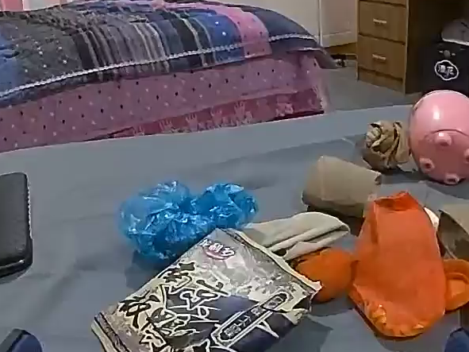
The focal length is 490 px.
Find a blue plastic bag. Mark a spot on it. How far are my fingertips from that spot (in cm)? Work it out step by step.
Where the fingertips would meet: pixel (239, 324), depth ≈ 13.1 cm
Blue plastic bag: pixel (181, 210), depth ≈ 34.7 cm
Ahead = object depth − fingertip depth = 34.7 − 13.1 = 21.6 cm
Right of the fingertips ≈ -4.2 cm
Down from the fingertips ≈ -2.5 cm
Straight-line distance = √(ahead² + right² + down²) = √(21.6² + (-4.2)² + (-2.5)²) = 22.1 cm
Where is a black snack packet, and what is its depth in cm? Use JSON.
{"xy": [205, 322], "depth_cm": 26.3}
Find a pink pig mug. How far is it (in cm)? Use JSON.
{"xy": [446, 145], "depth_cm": 41.5}
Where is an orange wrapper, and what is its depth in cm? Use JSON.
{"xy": [400, 274], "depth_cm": 30.4}
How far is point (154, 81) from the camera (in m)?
1.211
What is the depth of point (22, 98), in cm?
106.0
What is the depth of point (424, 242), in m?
0.308
